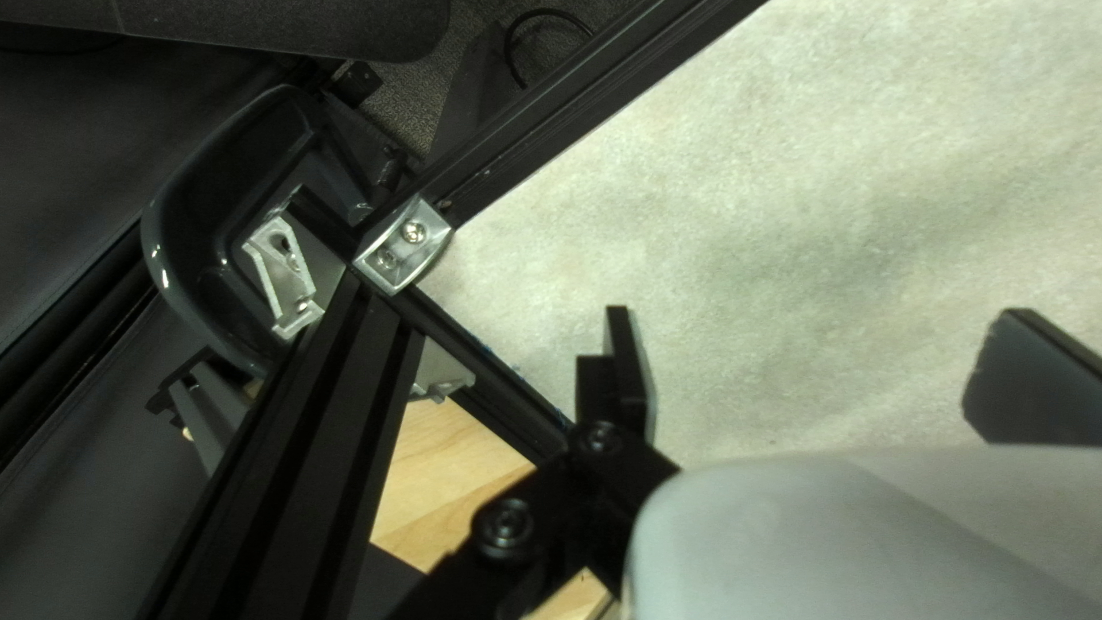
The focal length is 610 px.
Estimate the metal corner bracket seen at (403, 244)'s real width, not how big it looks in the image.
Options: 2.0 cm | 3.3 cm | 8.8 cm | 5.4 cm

2.0 cm

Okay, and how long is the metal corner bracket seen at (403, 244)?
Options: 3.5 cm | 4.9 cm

3.5 cm

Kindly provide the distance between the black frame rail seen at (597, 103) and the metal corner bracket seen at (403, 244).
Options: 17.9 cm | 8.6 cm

8.6 cm

